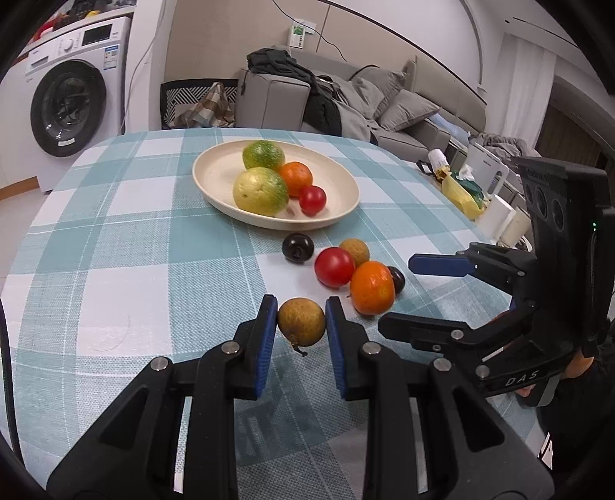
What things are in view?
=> Fruit, a plate, a checked tablecloth, grippers, a sofa, a washing machine
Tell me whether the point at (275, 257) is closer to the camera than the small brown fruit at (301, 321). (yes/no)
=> No
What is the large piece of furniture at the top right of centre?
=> It is a grey sofa with cushions.
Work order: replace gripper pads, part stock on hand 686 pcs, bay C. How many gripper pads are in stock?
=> 686 pcs
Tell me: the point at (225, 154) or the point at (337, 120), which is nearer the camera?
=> point at (225, 154)
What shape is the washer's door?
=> The washer's door is round.
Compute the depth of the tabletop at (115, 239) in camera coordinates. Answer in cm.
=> 20.9
